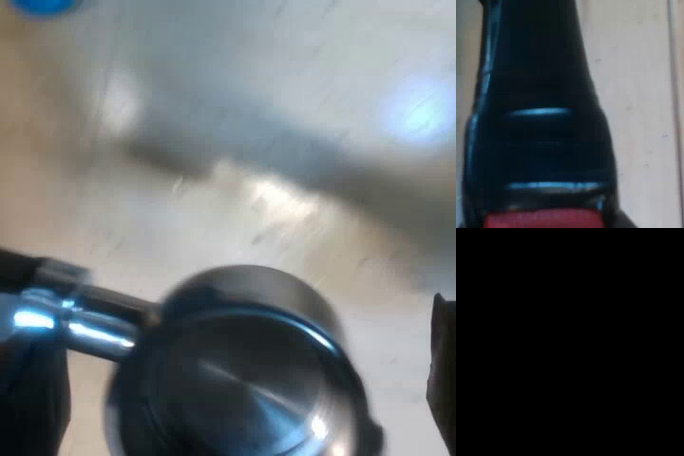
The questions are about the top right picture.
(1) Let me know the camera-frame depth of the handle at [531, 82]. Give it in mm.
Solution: roughly 92 mm
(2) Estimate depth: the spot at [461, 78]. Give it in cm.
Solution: roughly 24.6 cm
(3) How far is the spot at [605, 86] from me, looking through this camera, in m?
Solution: roughly 0.259 m
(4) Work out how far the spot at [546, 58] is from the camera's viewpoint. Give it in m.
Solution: roughly 0.096 m
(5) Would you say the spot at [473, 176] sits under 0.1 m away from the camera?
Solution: yes
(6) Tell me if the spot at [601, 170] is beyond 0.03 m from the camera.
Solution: yes
